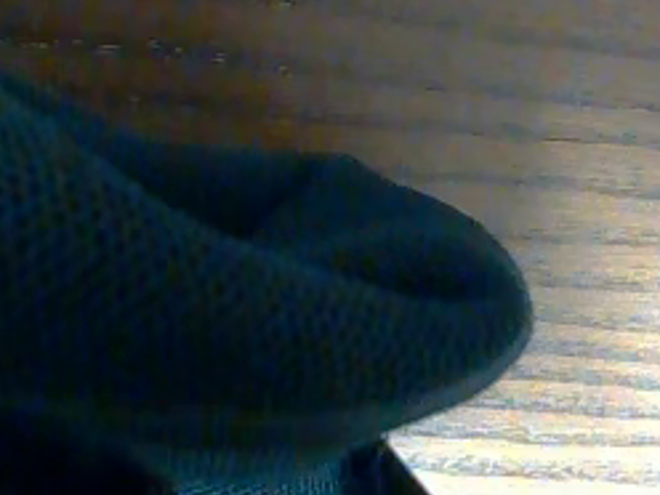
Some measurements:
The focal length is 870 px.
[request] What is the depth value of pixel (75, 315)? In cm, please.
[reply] about 6.5 cm
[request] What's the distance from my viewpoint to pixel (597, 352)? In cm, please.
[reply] about 10.5 cm
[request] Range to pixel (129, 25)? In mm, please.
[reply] about 79 mm
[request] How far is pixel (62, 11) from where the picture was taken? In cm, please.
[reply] about 7.7 cm
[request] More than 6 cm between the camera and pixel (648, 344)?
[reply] yes
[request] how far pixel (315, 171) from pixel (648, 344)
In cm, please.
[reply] about 4.7 cm
